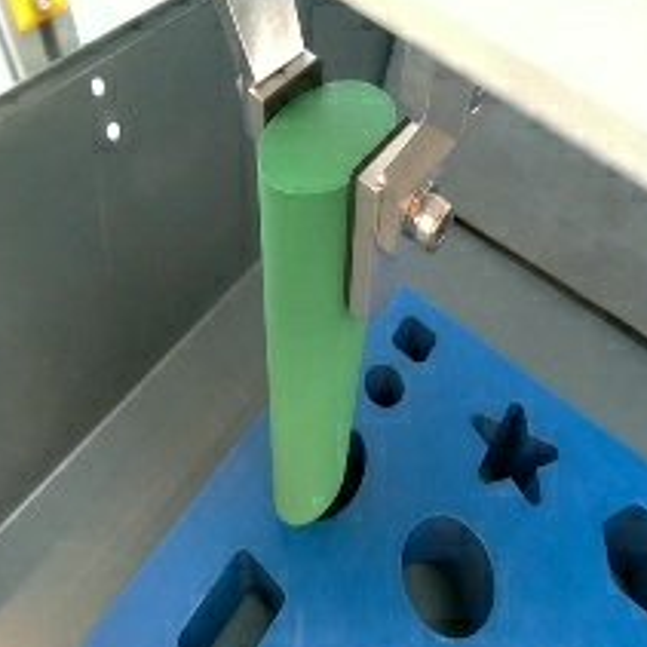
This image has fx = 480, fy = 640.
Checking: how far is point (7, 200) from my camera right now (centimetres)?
Approx. 23.2 cm
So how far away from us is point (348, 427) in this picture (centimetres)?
Approx. 17.9 cm
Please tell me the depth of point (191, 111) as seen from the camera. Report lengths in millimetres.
Approx. 304 mm
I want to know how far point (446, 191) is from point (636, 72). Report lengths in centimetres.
Approx. 35.7 cm
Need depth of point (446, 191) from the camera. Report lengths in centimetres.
Approx. 41.5 cm
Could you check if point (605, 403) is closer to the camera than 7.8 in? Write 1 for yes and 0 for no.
0
